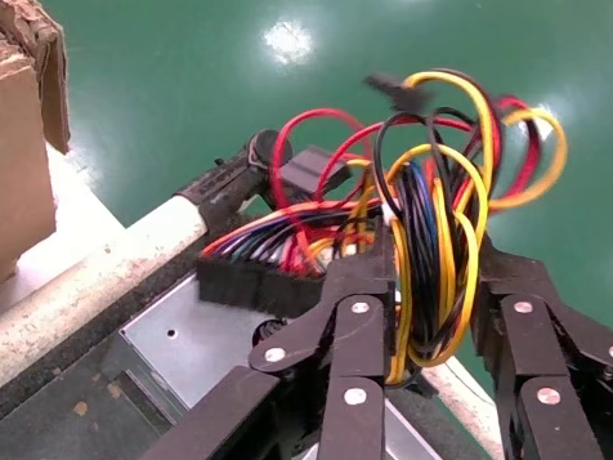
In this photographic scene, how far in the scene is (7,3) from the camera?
229 mm

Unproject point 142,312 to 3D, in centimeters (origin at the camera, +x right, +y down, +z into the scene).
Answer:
(-9.9, 5.1, 36.4)

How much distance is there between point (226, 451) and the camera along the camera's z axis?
0.291 ft

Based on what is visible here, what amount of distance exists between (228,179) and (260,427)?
282 millimetres

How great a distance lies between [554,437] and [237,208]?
30.9 centimetres

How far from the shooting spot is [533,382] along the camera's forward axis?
0.298 feet

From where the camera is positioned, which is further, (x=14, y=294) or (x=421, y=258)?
(x=14, y=294)

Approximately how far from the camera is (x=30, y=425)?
34.8 centimetres

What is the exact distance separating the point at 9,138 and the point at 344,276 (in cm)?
18.1

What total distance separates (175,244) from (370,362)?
0.261 m

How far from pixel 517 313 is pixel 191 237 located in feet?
0.869

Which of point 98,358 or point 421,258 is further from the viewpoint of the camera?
point 98,358

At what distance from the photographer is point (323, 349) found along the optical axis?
0.366ft

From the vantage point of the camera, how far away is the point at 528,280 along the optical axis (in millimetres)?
125

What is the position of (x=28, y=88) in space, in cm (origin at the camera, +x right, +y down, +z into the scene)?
(-10.6, -5.5, 23.6)

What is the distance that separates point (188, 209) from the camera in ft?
1.159

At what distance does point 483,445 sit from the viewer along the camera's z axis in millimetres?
397

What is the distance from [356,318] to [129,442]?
0.990 feet

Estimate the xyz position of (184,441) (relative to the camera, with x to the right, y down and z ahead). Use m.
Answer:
(-0.018, 0.032, 0.089)

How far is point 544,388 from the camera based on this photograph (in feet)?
0.293
